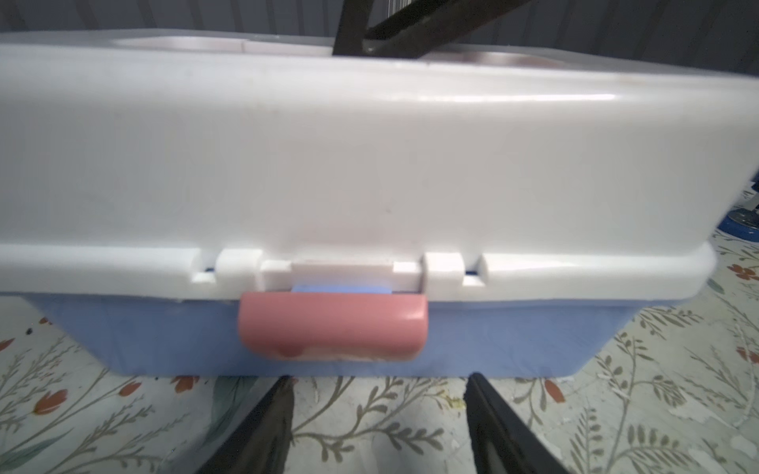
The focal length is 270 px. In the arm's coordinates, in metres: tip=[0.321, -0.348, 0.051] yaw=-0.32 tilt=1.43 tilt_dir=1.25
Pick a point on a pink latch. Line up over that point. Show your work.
Pink latch: at (332, 328)
Spot straight below the gripper: (378, 391)
Gap right in the picture ~ -0.013 m
Gap up in the picture ~ -0.001 m
Picture right, in the arm's axes = (cos(yaw), sin(yaw)) = (cos(-0.32), sin(-0.32)) = (0.949, -0.315)
Picture up, in the arm's axes = (-sin(yaw), cos(yaw)) = (0.315, 0.949)
Move = gap right * picture right + gap up * picture up = -0.013 * (0.949, -0.315) + (-0.001) * (0.315, 0.949) = (-0.013, 0.003) m
New position = tip + move = (0.321, -0.348) + (-0.013, 0.003) = (0.308, -0.345) m
Length of the move = sqrt((-0.013)**2 + 0.003**2) = 0.013 m
Lined up already (within 0.02 m)? 0.013 < 0.02, so yes
